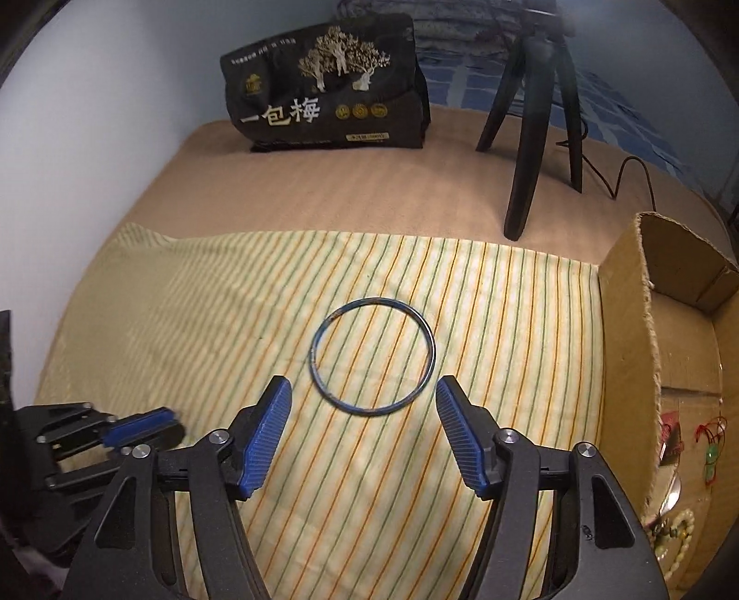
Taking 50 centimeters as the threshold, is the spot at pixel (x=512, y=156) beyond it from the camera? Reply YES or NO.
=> NO.
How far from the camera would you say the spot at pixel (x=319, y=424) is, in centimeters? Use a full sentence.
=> The spot at pixel (x=319, y=424) is at a depth of 14.1 centimeters.
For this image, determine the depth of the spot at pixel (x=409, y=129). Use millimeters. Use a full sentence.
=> The z-distance from the camera to the spot at pixel (x=409, y=129) is 241 millimeters.
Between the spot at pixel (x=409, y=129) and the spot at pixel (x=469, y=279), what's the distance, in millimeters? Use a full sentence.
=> The distance separating the spot at pixel (x=409, y=129) and the spot at pixel (x=469, y=279) is roughly 177 millimeters.
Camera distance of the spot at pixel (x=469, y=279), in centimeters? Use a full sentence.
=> The estimated depth of the spot at pixel (x=469, y=279) from the camera is 16.7 centimeters.
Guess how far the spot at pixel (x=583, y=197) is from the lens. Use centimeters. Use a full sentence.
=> The camera sees the spot at pixel (x=583, y=197) at a depth of 19.6 centimeters.
